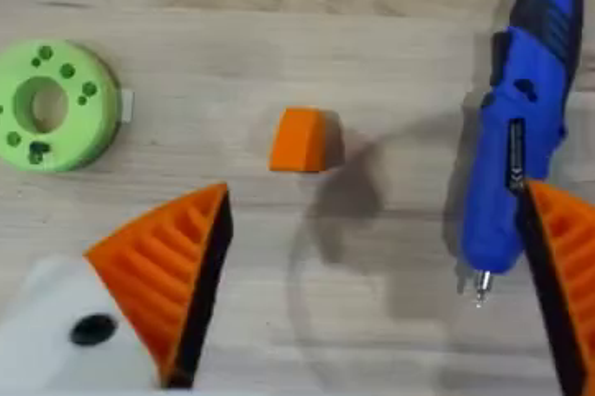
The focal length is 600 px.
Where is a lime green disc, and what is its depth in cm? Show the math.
Location: (41, 68)
Opposite edges: (48, 40), (48, 171)
Apparent size = 171 - 40 = 131 px
Real size: about 8.7 cm
Distance = focal length * real size / apparent size = 600 * 8.7 / 131 = 39.8 cm
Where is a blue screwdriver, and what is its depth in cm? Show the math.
Location: (539, 43)
Opposite edges: (480, 122), (564, 137)
Apparent size = sqrt((564 - 480)^2 + (137 - 122)^2) = 85 px
Real size: about 5.3 cm
Distance = focal length * real size / apparent size = 600 * 5.3 / 85 = 37.4 cm
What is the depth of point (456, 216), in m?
0.407
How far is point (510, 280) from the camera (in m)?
0.406
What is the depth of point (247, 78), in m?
0.412
